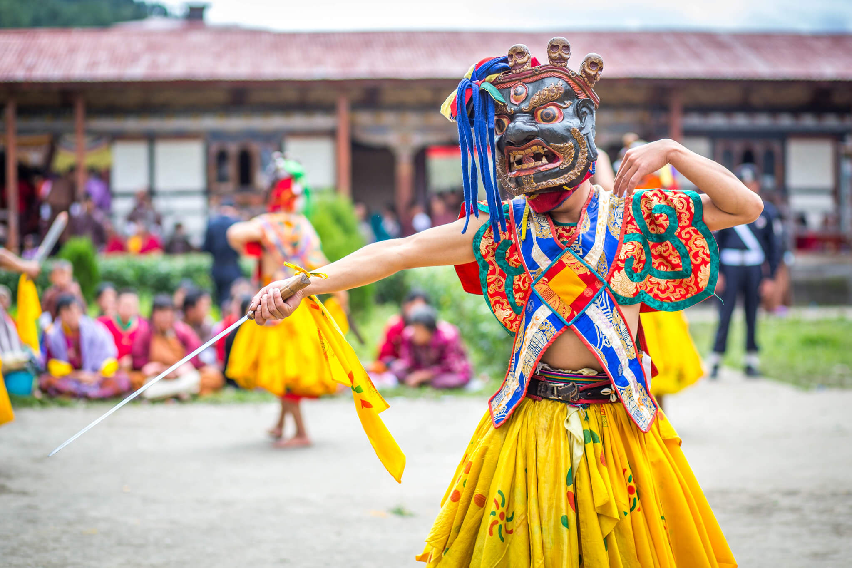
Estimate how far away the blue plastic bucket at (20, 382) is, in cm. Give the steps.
Endpoints: (4, 378), (34, 378)
True span: about 27.3 cm
Span in pixels = 34 - 4 = 30 px
Focal length: about 830 px
Depth = focal length * true span / span in pixels = 830 * 27.3 / 30 = 755.3 cm
